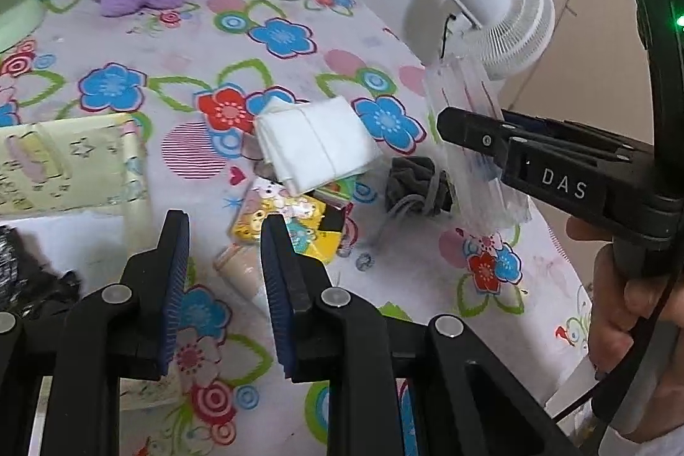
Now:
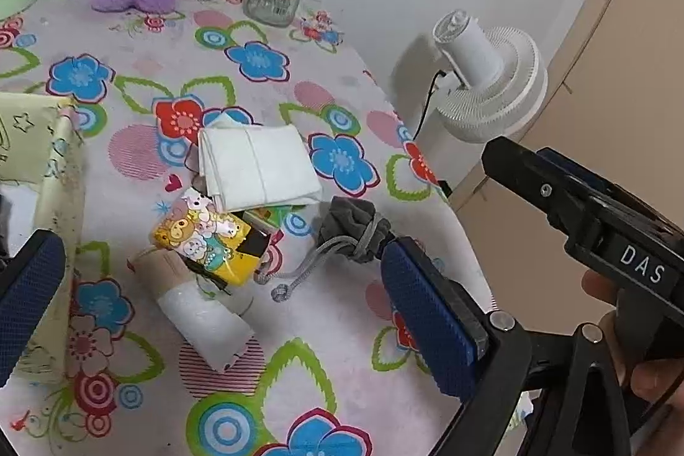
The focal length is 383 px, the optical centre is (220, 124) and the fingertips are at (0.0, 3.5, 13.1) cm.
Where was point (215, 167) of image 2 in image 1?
[280, 152]
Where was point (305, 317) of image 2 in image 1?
[391, 280]
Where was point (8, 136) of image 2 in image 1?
[67, 165]
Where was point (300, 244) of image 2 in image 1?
[370, 211]
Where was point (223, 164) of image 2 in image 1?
[289, 148]
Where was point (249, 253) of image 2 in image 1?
[331, 230]
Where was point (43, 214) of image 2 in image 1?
[137, 233]
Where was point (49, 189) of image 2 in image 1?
[138, 211]
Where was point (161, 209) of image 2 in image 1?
[232, 204]
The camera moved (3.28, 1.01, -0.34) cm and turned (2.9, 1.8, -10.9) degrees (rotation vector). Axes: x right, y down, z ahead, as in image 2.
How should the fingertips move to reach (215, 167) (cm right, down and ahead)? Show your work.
Same point in image 1: (280, 152)
Lens distortion: small
Without the rotation = (280, 152) rotated by (-2.9, -1.8, 10.9) degrees = (260, 181)
Shift in x = 260 − 215 = 45 px
Pixels from centre = 260 − 220 = 40 px
Depth = (focal length × move right − pixels from centre × move ahead) / shift = (383 × 3.28 − 40 × (-0.34)) / 45 = (1256.24 − (-13.6)) / 45 = 1269.84 / 45 = 28.2 cm
Right of the camera = (x − centre x) × depth / focal length = (215 − 220) × 28.2 / 383 = -0.4 cm
Down from the camera = (y − centre y) × depth / focal length = (167 − 124) × 28.2 / 383 = 3.2 cm
From the fingertips = (right, down, depth) − fingertips = (-0.4, 3.2, 28.2) − (0.0, 3.5, 13.1) = (-0.4, -0.3, 15.1) cm
If I closed now, would that point be between the fingertips? no
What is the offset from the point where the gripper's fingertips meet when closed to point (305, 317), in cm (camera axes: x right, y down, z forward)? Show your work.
Same point in image 1: (391, 280)
Lens distortion: too large to triangulate
Depth ≈ 24.8 cm
Right of the camera ≈ 6.2 cm
Down from the camera ≈ 14.0 cm
From the fingertips = (right, down, depth) − fingertips = (6.2, 14.0, 24.8) − (0.0, 3.5, 13.1) = (6.2, 10.5, 11.7) cm
If I closed now, would that point be between the fingertips? no
